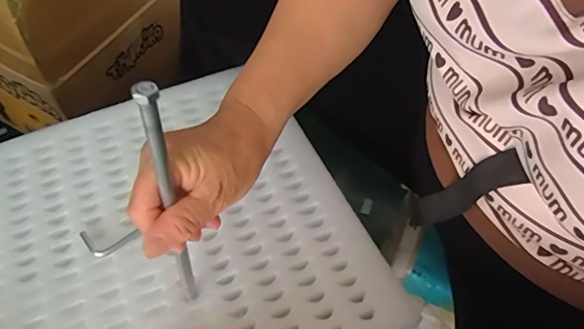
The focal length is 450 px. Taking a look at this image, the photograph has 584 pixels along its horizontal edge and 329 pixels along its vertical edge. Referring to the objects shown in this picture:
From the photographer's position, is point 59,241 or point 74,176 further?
point 74,176

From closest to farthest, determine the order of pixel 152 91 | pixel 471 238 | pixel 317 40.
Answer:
pixel 152 91 < pixel 317 40 < pixel 471 238

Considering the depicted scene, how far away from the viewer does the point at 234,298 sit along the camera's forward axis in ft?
1.18

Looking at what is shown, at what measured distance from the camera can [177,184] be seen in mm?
292

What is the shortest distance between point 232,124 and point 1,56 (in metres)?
0.52

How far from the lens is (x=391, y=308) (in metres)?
0.35

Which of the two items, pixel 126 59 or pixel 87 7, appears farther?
pixel 126 59

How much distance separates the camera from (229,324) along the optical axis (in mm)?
345

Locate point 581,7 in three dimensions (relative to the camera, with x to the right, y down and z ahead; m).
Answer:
(0.120, -0.065, 0.185)

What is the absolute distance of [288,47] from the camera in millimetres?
335

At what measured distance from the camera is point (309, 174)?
427 mm

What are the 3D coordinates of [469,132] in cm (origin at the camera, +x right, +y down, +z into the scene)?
(12.3, -2.2, 30.8)

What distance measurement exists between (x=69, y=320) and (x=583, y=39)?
1.252 feet

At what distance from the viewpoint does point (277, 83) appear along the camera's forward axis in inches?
12.93

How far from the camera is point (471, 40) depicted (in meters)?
0.23

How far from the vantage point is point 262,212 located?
404 millimetres

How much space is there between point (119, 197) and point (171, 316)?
129 mm

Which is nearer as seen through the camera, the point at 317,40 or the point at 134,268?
the point at 317,40

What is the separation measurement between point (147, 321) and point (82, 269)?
7.7 cm

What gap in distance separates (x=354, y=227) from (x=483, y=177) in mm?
127

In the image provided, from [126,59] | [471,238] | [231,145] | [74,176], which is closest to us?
[231,145]

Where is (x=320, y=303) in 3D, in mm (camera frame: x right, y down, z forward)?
(23, 112, 357)

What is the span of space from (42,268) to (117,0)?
471mm
